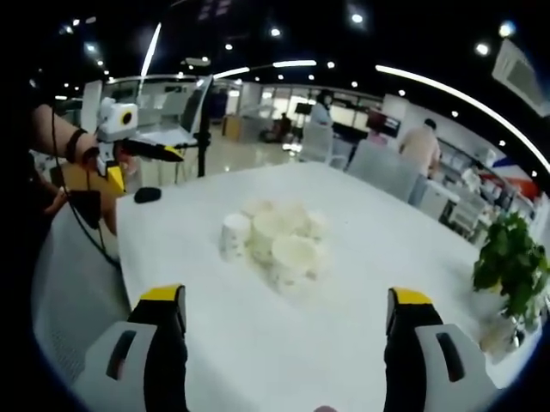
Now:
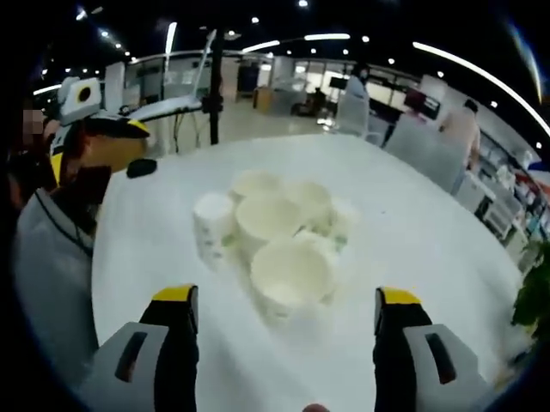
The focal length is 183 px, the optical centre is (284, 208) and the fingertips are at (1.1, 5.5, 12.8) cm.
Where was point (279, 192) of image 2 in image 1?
[274, 212]
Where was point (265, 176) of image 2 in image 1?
[261, 201]
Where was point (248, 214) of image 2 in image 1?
[262, 225]
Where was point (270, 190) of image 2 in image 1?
[268, 211]
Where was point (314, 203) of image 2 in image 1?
[297, 217]
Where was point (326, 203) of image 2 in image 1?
[305, 216]
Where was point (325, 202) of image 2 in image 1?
[304, 215]
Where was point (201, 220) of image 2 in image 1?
[231, 230]
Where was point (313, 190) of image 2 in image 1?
[296, 209]
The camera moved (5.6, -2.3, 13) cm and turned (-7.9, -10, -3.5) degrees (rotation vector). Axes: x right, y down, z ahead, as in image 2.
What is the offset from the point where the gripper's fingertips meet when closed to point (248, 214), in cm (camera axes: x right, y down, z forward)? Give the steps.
In image 1: (262, 225)
Lens distortion: small
Corrected for the turn = (262, 225) rotated by (7.9, 10, 3.5) degrees = (294, 199)
Parallax in x = 294 − 248 = 46 px
Pixels from centre = 294 − 284 = 10 px
Depth = (focal length × move right − pixels from centre × move ahead) ÷ parallax = (183 × 5.6 − 10 × 13) ÷ 46 = (1024.8 − 130) ÷ 46 = 894.8 ÷ 46 = 19.5 cm
Right of the camera = (x − centre x) × depth ÷ focal length = (248 − 284) × 19.5 ÷ 183 = -3.8 cm
Down from the camera = (y − centre y) × depth ÷ focal length = (214 − 208) × 19.5 ÷ 183 = 0.6 cm
Offset = (right, down, depth) − fingertips = (-3.8, 0.6, 19.5) − (1.1, 5.5, 12.8) = (-4.9, -4.9, 6.7) cm
Between the fingers? no
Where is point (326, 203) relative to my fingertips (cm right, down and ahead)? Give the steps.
In image 1: (305, 216)
Lens distortion: small
Corrected for the turn = (305, 216) rotated by (7.9, 10, 3.5) degrees = (339, 193)
Parallax in x = 339 − 326 = 13 px
Pixels from centre = 339 − 284 = 55 px
Depth = (focal length × move right − pixels from centre × move ahead) ÷ parallax = (183 × 5.6 − 55 × 13) ÷ 13 = (1024.8 − 715) ÷ 13 = 309.8 ÷ 13 = 23.8 cm
Right of the camera ≈ 5.7 cm
Down from the camera ≈ -0.6 cm
Offset = (right, down, depth) − fingertips = (5.7, -0.6, 23.8) − (1.1, 5.5, 12.8) = (4.6, -6.1, 11.0) cm
Between the fingers? no
